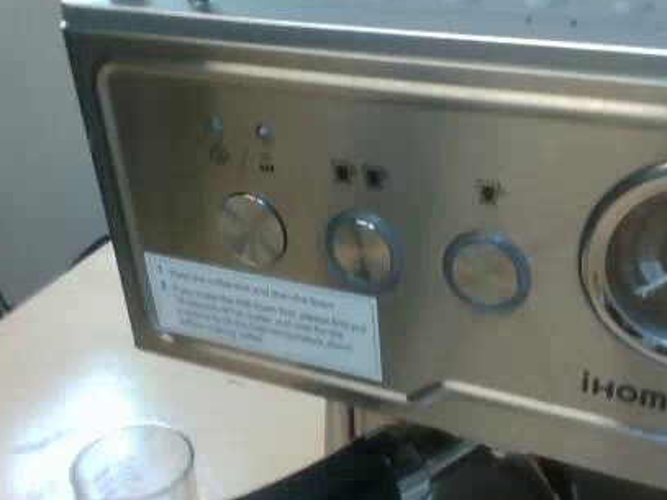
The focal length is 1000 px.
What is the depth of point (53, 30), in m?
1.322
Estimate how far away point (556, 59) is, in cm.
19.1
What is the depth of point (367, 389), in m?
0.256
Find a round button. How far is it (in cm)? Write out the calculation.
Pixel: (248, 222)
Opposite edges: (225, 201), (280, 257)
Size in pixels = sqrt((280 - 225)^2 + (257 - 201)^2) = 78 px
Real size: about 1.9 cm
Distance = focal length * real size / size in pixels = 1000 * 1.9 / 78 = 24.4 cm
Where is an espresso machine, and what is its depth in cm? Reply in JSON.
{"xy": [495, 205], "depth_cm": 21.2}
